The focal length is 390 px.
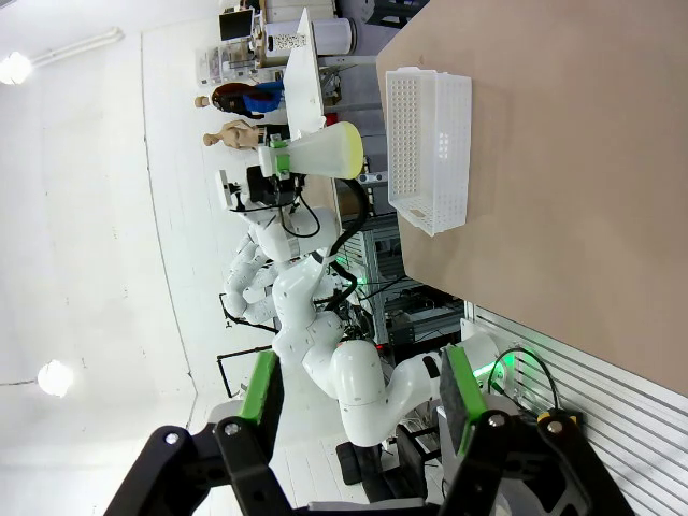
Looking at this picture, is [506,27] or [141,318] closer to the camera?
[506,27]

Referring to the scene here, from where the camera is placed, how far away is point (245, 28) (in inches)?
142.63

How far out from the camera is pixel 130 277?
401.1cm

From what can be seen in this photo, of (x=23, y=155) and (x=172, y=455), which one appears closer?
(x=172, y=455)

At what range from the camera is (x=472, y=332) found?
37.31 inches

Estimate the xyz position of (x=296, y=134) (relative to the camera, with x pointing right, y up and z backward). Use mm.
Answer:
(-307, 803, -2348)

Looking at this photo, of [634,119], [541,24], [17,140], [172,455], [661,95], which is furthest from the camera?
[17,140]

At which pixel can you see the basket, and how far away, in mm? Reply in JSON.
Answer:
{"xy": [458, 109], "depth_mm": 594}

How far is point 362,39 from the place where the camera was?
321.1 cm

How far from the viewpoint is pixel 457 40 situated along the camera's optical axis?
1.907 ft

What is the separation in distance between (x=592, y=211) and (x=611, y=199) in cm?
3.4

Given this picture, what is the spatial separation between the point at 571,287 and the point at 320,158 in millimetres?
430

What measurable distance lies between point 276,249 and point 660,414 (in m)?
0.780

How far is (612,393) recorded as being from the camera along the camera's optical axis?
0.527 meters

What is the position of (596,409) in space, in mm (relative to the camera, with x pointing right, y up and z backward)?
(450, -262, -567)

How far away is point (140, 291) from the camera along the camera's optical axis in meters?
4.062

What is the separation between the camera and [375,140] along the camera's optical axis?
3346mm

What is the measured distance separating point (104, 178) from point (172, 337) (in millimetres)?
2000
